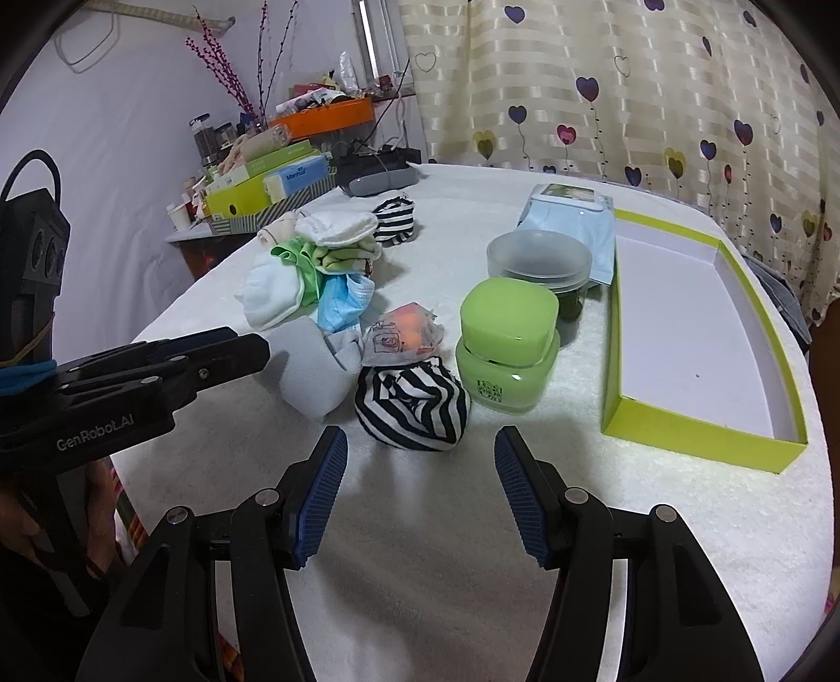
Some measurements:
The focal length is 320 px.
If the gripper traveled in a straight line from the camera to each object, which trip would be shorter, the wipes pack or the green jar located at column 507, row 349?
the green jar
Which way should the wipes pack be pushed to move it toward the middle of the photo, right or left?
left
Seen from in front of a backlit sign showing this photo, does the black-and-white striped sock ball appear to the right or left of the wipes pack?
left
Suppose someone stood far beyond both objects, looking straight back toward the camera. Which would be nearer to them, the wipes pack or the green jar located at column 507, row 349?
the wipes pack
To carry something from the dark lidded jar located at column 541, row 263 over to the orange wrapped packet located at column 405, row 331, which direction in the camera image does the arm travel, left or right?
left
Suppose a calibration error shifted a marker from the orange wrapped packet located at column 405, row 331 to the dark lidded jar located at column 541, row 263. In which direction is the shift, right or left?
right
